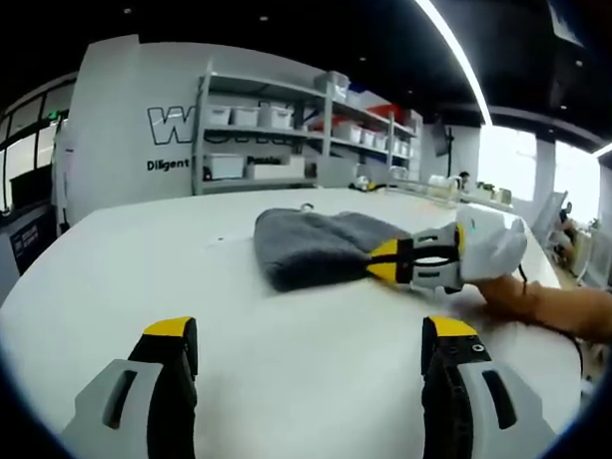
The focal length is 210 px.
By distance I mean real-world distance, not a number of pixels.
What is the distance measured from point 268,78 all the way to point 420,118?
4216mm

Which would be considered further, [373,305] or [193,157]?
[193,157]

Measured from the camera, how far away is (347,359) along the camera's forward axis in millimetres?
146

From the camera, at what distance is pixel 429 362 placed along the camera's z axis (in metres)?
0.07

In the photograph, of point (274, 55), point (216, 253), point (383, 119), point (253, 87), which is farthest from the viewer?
point (383, 119)

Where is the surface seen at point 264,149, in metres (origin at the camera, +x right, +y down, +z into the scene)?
(-0.570, -1.088, 2.696)

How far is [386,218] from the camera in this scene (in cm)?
62.2

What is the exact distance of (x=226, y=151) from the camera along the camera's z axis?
2.40m

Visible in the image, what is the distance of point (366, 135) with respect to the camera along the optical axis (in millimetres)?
2975

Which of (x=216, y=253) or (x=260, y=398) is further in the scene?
(x=216, y=253)

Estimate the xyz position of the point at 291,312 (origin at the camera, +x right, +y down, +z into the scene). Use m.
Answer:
(-0.015, 0.085, 0.204)

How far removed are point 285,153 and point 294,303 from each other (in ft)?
9.68

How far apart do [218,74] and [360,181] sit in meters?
1.72

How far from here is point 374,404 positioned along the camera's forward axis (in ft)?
0.34

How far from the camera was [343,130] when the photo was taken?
2.88 meters

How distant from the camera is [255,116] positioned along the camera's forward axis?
6.680 ft

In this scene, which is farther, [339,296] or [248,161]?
[248,161]

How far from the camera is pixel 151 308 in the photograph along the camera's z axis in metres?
0.17

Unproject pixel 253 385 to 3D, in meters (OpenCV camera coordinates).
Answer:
(-0.038, 0.111, 0.117)

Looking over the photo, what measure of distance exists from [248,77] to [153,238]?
6.968ft

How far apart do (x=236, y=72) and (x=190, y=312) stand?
9.924 feet

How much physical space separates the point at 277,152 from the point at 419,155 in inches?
150.13

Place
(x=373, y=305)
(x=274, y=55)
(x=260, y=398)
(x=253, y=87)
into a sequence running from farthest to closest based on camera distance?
(x=274, y=55)
(x=253, y=87)
(x=373, y=305)
(x=260, y=398)
